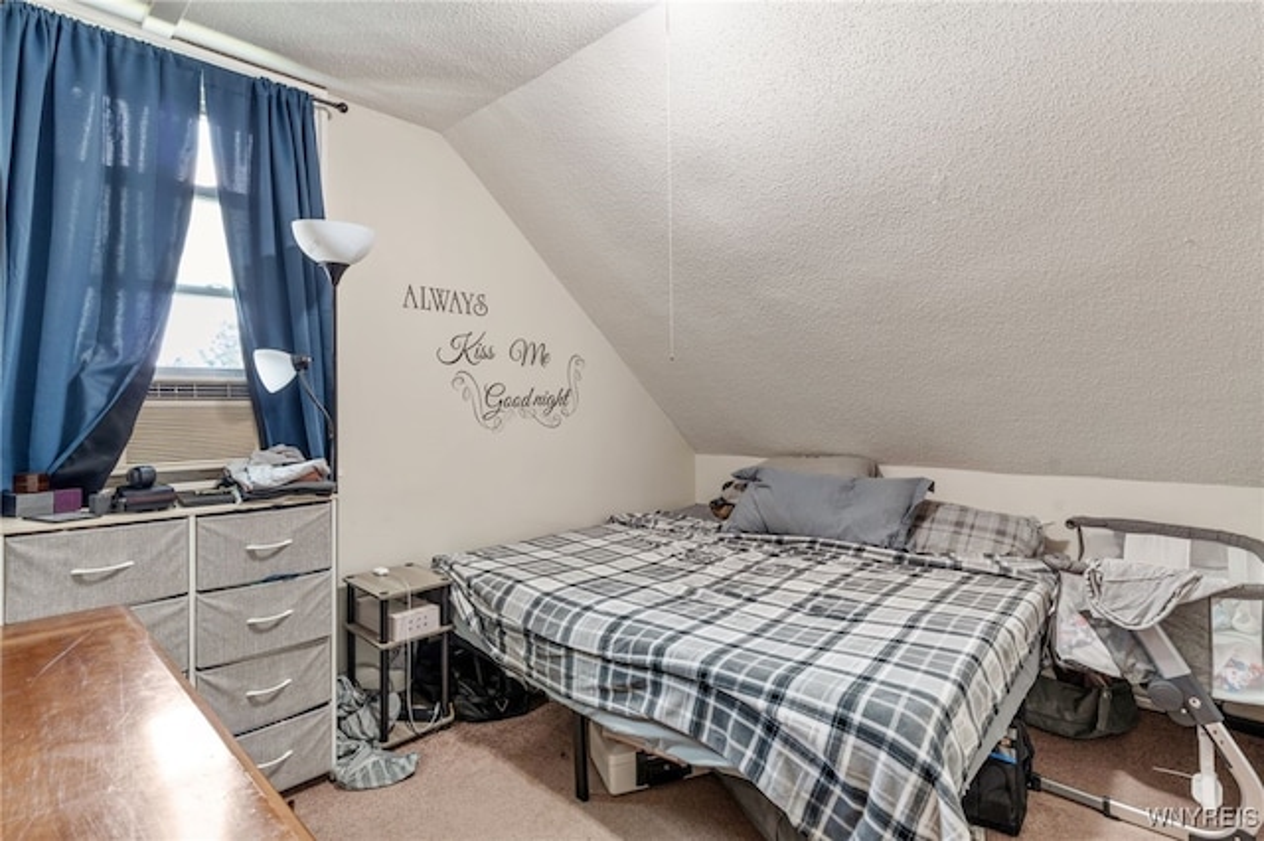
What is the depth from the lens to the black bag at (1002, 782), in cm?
193.5
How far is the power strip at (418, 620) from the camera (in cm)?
245.1
